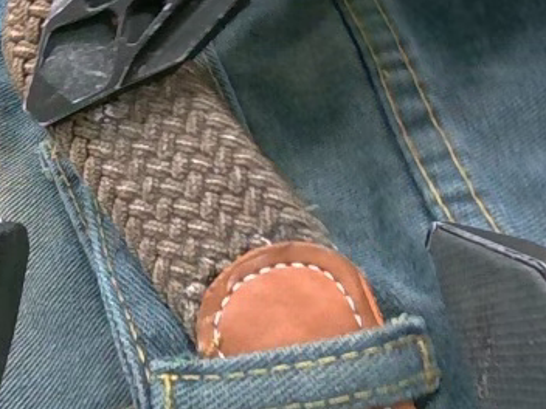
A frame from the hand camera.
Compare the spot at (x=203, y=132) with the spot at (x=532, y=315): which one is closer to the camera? The spot at (x=532, y=315)
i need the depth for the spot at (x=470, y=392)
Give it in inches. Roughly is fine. 4 inches
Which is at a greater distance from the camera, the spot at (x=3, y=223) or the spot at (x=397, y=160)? The spot at (x=397, y=160)
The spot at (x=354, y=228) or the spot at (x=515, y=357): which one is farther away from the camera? The spot at (x=354, y=228)
